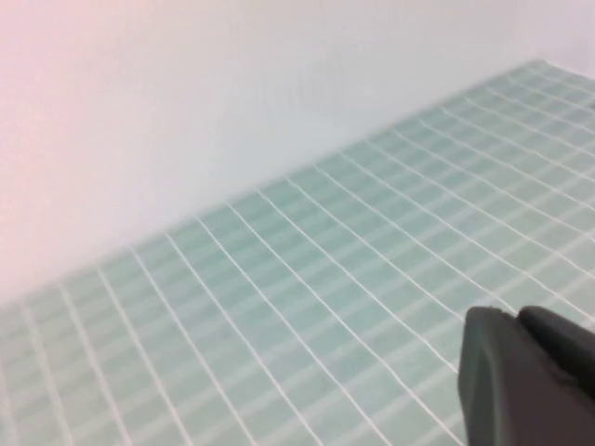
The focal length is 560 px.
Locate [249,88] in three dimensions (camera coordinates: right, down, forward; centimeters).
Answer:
(-5.4, -17.6, 69.3)

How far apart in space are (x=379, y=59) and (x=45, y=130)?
44.7 centimetres

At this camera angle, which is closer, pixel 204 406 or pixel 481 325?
pixel 481 325

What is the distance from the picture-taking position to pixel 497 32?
0.887m

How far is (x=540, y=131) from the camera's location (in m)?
0.808

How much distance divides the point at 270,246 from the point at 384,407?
272mm

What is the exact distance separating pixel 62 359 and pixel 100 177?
8.16 inches

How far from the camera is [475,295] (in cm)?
58.9

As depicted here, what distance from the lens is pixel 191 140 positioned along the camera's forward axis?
68.7 centimetres

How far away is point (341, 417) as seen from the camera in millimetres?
508

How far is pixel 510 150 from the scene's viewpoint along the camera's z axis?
784 millimetres

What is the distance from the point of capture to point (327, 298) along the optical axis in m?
0.624

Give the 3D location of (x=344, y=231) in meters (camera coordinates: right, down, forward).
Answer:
(0.064, 0.001, 0.711)

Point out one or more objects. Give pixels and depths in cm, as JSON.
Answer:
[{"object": "white wall", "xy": [233, 93], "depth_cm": 68.4}]

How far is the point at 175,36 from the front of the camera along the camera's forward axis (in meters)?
0.610

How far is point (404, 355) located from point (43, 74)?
0.451 metres

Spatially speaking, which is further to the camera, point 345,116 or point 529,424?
point 345,116

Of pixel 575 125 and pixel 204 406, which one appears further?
pixel 575 125
